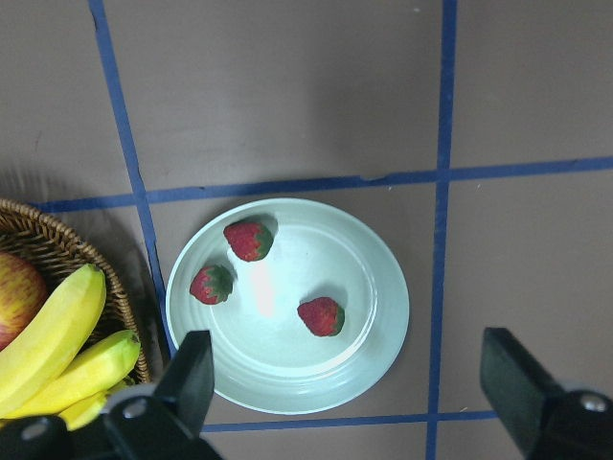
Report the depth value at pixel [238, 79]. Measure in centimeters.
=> Approximately 31.9 cm.
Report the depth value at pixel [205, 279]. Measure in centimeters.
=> Approximately 34.7 cm.
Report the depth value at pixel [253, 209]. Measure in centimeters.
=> Approximately 33.4 cm.
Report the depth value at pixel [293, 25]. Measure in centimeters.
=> Approximately 30.6 cm.
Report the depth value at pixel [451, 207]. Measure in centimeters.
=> Approximately 35.4 cm.
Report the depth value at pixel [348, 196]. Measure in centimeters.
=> Approximately 35.1 cm.
